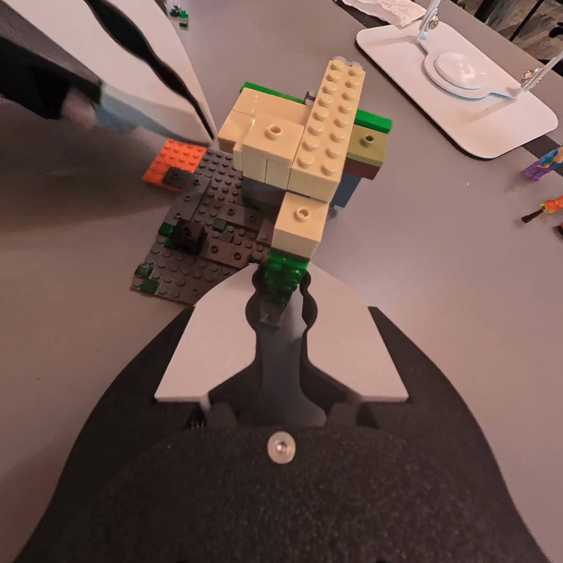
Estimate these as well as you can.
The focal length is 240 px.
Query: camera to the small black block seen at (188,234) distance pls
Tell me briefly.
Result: I'd say 15.2 cm.
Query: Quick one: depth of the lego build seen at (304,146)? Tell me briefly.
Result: That's 7.7 cm.
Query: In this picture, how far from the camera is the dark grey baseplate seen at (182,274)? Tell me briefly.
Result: Somewhere near 15.4 cm.
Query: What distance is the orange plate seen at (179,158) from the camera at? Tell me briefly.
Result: It's 18.7 cm away.
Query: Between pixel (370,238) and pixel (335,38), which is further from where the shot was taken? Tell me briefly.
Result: The more distant is pixel (335,38).
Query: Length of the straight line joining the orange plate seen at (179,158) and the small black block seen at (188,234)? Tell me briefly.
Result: That's roughly 7.9 cm.
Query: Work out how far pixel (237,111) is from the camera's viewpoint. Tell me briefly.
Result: Roughly 9.3 cm.
